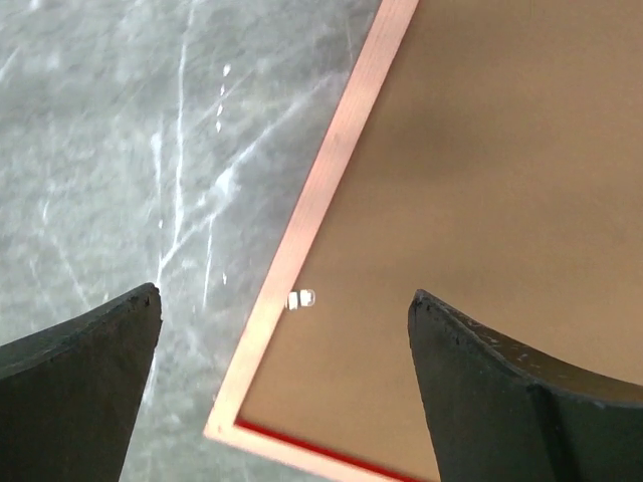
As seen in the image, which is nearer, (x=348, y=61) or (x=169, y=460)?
(x=348, y=61)

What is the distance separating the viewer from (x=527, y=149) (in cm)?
23.7

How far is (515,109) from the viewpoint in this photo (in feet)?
0.750

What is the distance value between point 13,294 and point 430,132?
0.891 ft

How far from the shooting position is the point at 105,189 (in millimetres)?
244

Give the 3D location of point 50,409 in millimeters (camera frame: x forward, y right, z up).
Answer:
(81, -53, -33)

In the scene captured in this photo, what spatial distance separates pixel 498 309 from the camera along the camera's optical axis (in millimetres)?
267

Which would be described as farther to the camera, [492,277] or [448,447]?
[492,277]

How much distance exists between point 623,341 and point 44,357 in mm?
311

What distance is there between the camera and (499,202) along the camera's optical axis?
0.245 metres

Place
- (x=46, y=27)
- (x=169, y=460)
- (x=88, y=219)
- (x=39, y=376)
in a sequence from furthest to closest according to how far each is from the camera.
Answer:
(x=169, y=460)
(x=88, y=219)
(x=46, y=27)
(x=39, y=376)

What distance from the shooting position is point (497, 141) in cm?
23.3

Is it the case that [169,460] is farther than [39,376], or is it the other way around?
[169,460]

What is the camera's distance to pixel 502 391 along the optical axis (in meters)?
0.081

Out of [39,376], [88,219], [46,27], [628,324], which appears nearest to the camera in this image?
[39,376]

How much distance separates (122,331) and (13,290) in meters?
0.208

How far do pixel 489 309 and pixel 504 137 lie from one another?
10.3cm

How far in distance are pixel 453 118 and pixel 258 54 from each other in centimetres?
10.6

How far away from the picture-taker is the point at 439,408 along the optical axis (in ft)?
0.383

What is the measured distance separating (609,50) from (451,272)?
137 millimetres

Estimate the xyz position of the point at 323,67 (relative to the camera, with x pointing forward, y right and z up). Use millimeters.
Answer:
(225, 1, 90)

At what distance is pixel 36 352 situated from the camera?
0.083 meters

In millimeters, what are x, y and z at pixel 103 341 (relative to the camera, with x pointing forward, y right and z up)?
(102, -53, -24)
